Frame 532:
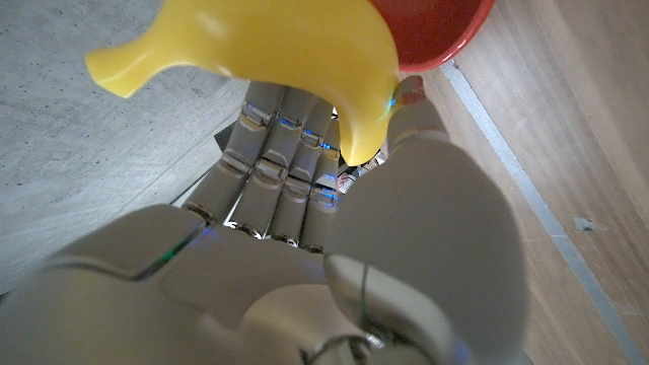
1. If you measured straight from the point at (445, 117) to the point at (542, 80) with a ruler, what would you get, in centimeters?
10.3 cm.
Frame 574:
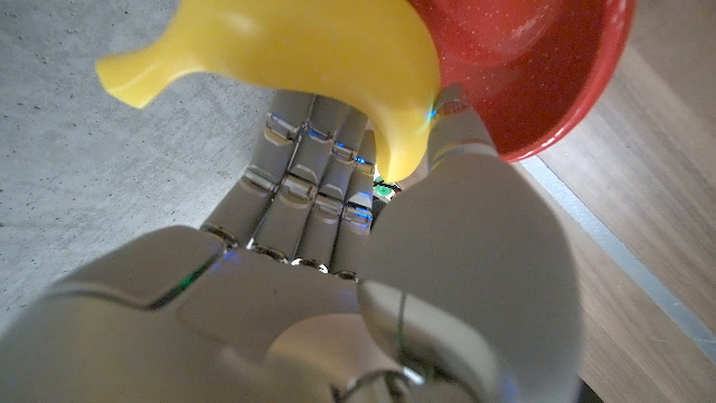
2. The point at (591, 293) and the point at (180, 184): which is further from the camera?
The point at (180, 184).
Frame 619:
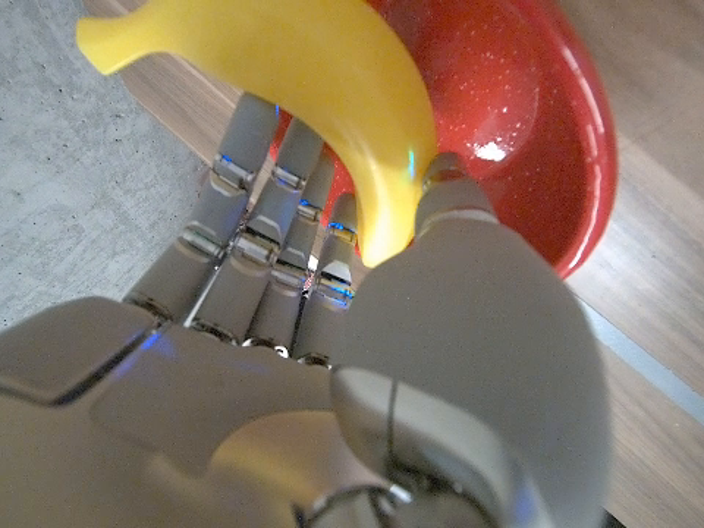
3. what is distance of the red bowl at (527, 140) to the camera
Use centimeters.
13.8 cm.
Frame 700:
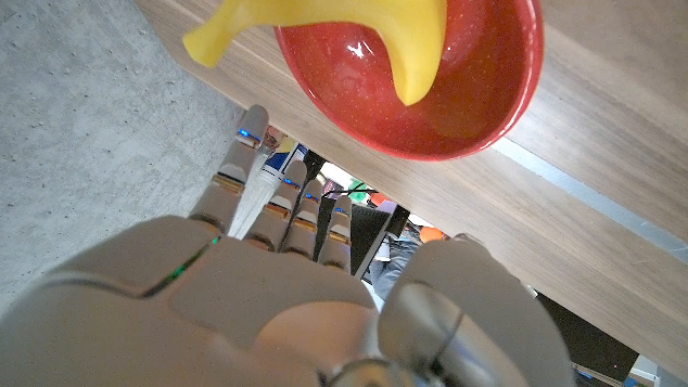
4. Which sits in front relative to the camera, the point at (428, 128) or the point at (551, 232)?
The point at (428, 128).
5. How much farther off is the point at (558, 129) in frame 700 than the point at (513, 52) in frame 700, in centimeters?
6.7 cm.
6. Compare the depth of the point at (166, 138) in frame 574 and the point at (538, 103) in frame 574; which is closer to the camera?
The point at (538, 103) in frame 574.
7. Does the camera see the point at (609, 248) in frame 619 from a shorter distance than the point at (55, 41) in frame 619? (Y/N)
Y.
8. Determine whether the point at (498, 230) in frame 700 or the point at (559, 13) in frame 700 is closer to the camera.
The point at (559, 13) in frame 700.
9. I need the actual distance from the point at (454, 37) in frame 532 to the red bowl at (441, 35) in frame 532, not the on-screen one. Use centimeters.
1.9 cm.
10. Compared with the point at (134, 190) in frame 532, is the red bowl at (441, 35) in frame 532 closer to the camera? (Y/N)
Y.
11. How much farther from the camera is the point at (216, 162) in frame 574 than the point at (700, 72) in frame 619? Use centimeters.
71.2 cm.
